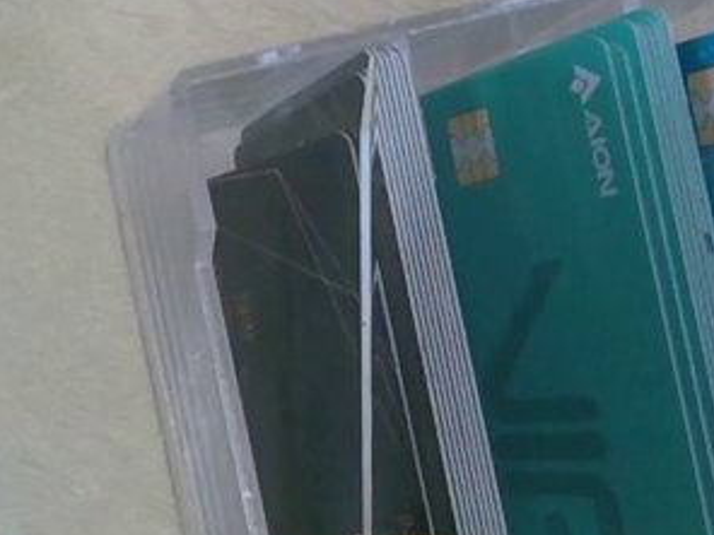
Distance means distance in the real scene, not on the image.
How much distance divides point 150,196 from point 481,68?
7.2 centimetres

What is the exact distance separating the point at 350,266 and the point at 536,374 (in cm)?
3.4

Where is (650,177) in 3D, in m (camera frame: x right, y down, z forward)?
(0.040, -0.012, 0.127)

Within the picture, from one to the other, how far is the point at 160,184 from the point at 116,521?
65mm

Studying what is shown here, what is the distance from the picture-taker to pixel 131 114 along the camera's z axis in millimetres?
183

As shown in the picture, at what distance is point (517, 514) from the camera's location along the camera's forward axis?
0.15m

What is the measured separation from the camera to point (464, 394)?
0.431ft

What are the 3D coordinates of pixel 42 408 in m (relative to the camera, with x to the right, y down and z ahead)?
(-0.060, 0.027, 0.181)

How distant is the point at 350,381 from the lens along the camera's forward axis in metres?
0.13

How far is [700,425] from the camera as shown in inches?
5.03

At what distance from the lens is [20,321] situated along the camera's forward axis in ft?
0.59

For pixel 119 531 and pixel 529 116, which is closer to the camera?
pixel 529 116

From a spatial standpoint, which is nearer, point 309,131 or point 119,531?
point 309,131

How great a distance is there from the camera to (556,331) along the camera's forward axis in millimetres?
139

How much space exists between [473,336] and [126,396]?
0.07 meters

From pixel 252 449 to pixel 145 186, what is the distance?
6.3 centimetres

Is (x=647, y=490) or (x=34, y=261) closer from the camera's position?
(x=647, y=490)

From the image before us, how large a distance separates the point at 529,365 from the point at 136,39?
0.10 meters

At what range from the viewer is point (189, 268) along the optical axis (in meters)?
0.18

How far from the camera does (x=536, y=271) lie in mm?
140

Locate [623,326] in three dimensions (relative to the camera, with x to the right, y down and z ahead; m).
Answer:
(0.037, 0.008, 0.132)
